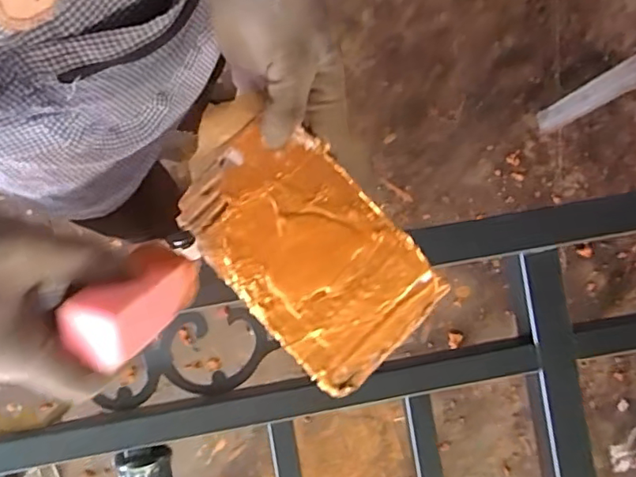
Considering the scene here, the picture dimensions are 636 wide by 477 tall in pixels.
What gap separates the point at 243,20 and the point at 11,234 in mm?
173

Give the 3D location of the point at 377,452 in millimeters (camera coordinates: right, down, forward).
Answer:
(142, 518, 1350)

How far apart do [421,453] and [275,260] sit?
305 mm

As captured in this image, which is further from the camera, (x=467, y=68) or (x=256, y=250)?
(x=467, y=68)

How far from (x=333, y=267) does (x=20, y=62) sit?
23.8 cm

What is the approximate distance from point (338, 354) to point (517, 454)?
121.4 cm

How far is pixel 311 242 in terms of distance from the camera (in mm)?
371

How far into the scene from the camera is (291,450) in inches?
21.36

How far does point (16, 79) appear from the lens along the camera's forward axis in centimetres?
35.1

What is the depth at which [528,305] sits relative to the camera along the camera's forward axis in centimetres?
56.6

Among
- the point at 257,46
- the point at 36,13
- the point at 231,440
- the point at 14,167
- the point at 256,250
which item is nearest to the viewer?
the point at 36,13

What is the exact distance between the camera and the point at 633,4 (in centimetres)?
145.0

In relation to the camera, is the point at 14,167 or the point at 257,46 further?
the point at 14,167

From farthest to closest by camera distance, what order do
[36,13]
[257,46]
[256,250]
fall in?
[256,250] > [257,46] > [36,13]

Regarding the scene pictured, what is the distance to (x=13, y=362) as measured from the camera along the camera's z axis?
0.256m

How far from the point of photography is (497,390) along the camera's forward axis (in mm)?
1400

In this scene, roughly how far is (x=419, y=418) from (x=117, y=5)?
45.1 cm

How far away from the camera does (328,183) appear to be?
0.374m

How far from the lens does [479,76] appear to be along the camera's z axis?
1.407 meters

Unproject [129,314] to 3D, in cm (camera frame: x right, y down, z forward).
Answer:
(-9.3, 3.8, 27.2)

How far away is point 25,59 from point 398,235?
26.4 cm

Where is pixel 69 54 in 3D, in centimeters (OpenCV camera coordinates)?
(-16.0, -11.8, 35.4)

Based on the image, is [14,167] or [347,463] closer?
[14,167]
